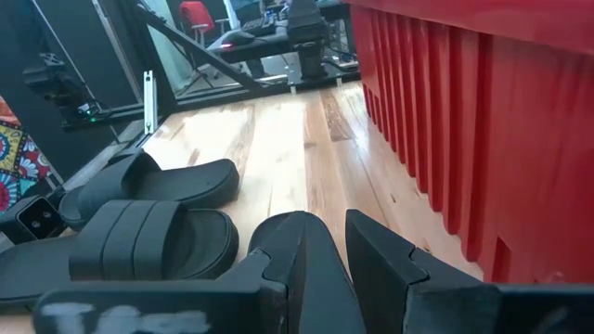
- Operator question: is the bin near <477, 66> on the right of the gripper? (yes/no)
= yes
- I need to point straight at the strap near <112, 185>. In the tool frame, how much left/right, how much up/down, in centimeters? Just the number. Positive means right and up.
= -22.9, -8.6
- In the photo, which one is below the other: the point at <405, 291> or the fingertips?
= the point at <405, 291>
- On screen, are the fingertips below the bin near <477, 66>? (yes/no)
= yes
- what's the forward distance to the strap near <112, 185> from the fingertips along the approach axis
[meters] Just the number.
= 0.226
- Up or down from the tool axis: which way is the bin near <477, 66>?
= up
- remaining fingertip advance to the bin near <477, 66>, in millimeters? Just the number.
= 63
